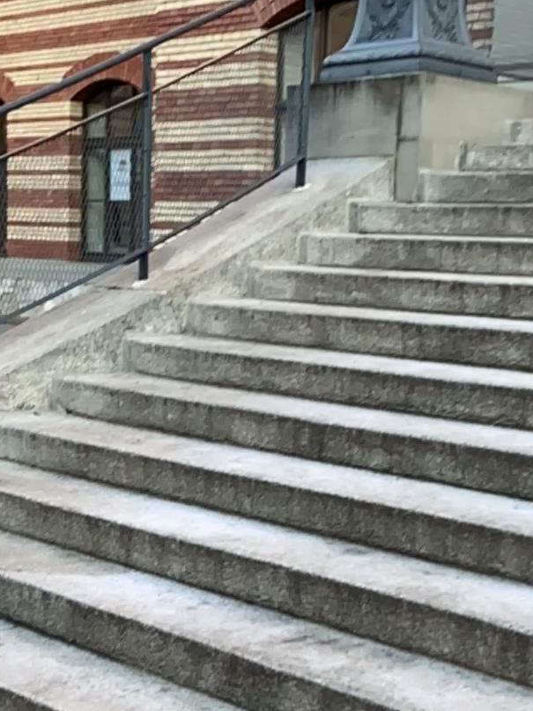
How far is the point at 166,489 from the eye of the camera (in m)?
4.44

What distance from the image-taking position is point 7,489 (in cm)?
479

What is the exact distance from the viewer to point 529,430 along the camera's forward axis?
4.19 m

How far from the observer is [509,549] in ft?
12.0

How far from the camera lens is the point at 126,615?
12.3 feet

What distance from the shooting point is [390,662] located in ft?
10.8
